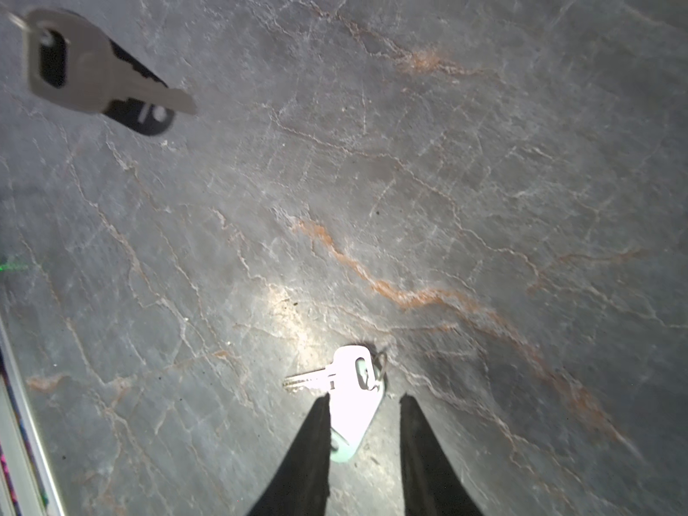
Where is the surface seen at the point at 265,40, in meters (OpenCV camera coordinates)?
(-0.048, -0.127, 0.180)

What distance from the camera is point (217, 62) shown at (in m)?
0.192

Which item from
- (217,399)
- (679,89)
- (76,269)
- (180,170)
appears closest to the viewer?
(679,89)

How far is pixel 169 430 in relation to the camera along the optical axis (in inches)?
7.32

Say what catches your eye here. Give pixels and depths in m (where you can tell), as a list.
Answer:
- black tag (141, 120)
- white tag (353, 392): 0.147 m

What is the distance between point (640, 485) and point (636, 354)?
0.151 ft

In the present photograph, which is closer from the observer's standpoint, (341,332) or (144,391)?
(341,332)

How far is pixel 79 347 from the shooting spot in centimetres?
21.8

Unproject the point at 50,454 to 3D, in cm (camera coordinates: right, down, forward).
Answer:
(-20.3, 12.7, 22.1)

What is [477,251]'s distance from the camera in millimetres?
130

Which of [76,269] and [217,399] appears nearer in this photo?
[217,399]

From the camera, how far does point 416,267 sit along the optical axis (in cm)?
14.0

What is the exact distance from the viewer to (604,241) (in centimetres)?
11.3

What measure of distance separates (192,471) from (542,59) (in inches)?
10.78

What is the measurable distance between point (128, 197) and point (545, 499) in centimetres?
28.4

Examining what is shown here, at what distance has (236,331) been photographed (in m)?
0.173

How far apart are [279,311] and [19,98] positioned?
0.305 metres

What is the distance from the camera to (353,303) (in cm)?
15.0
